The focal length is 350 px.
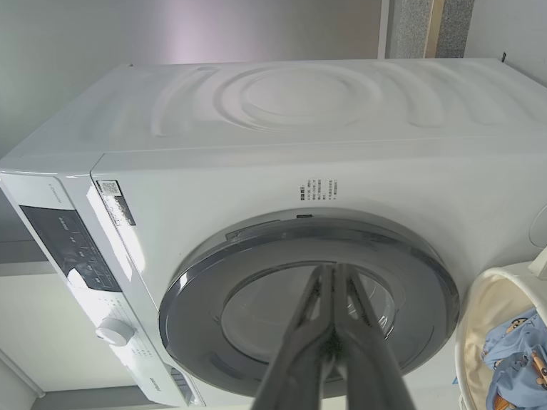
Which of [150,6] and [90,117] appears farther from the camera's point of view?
[150,6]

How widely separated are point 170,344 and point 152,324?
5.1 cm

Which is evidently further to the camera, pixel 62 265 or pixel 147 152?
pixel 62 265

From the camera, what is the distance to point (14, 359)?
1.761m

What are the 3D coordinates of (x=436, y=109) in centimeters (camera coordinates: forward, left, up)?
(51.7, -25.0, 14.9)

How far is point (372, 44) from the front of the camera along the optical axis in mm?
1198

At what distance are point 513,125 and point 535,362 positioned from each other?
12.75 inches

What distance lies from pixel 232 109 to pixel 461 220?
380mm

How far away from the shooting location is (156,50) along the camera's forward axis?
123.4 cm

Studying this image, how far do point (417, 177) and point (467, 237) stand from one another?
0.478 ft

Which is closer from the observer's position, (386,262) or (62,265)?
(386,262)

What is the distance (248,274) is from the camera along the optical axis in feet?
1.680

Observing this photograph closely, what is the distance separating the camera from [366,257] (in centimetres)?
46.3

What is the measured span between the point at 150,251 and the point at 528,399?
1.734 ft

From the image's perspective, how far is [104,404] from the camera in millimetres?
1877

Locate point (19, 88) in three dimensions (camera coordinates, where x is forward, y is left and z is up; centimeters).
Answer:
(130.0, 83.1, 38.2)

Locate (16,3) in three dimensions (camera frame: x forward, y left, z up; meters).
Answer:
(1.166, 0.757, 0.599)

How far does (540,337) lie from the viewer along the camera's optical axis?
0.388 metres

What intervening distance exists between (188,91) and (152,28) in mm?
710

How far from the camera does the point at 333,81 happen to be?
0.643 meters

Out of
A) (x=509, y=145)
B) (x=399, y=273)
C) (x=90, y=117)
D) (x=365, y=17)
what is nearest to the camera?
(x=509, y=145)

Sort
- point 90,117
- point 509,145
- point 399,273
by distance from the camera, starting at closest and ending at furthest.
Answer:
point 509,145 < point 399,273 < point 90,117

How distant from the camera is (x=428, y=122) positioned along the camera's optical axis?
0.486m
